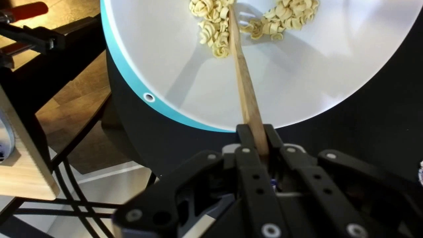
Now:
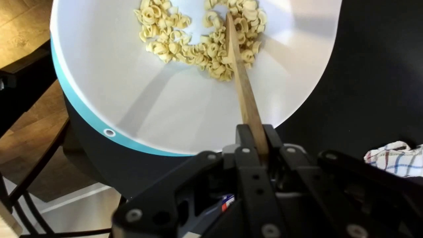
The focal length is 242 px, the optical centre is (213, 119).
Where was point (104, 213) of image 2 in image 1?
[134, 191]
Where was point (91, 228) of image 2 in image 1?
[119, 202]
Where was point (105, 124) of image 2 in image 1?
[147, 87]
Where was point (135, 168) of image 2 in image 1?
[169, 145]
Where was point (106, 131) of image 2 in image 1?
[146, 96]
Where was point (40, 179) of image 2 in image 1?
[79, 152]
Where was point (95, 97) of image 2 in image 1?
[140, 56]
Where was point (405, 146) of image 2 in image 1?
out of view
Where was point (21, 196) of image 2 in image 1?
[62, 163]
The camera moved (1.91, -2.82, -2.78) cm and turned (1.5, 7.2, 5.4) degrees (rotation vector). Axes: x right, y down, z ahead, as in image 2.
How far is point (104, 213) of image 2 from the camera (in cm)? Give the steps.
Match in image 1: (134, 191)
Lens distortion: small
Without the rotation = (134, 191) rotated by (-1.5, -7.2, -5.4) degrees = (106, 211)
Shift in x = 106 − 104 = 2 px, too small to triangulate
Depth by eye ≈ 168.1 cm
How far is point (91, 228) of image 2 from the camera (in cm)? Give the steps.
Match in image 1: (119, 202)
Lens distortion: small
Without the rotation = (119, 202) rotated by (-1.5, -7.2, -5.4) degrees = (90, 225)
Shift in y = 225 − 228 = -3 px, too small to triangulate
Depth by eye ≈ 167.0 cm
